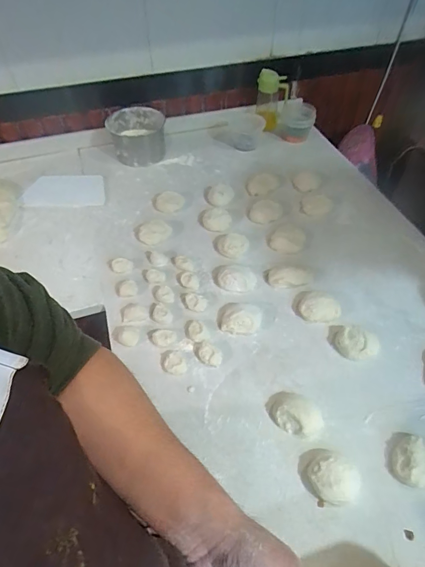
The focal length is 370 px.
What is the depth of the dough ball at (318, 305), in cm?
78.9
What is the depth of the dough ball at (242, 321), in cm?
76.8
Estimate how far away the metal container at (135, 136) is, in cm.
117.2
